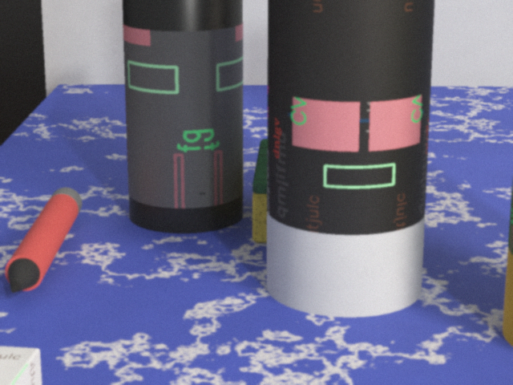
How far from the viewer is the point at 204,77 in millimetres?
618

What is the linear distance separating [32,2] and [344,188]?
314.8cm

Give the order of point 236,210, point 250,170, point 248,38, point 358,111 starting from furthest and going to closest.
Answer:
point 248,38 → point 250,170 → point 236,210 → point 358,111

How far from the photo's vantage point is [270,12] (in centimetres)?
51.7

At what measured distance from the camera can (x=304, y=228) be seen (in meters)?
0.523

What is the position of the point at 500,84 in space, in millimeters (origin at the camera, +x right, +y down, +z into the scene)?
(221, -97, 1033)

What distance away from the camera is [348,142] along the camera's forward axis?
504 mm

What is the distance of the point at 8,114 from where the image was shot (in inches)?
141.48

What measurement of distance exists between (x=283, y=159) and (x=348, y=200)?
1.42 inches

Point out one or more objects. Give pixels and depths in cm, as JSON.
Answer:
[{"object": "marker", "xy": [42, 241], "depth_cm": 57.8}]

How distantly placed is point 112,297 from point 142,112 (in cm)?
12.3

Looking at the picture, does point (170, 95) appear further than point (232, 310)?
Yes

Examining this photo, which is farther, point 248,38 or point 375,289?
point 248,38

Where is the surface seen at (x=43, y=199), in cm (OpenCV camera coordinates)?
(-13.1, 0.4, 70.4)

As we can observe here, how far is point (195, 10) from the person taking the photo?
1.990 feet

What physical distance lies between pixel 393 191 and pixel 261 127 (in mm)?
376

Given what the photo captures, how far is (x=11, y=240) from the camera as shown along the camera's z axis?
0.631 metres

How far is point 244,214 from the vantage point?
67.5 centimetres
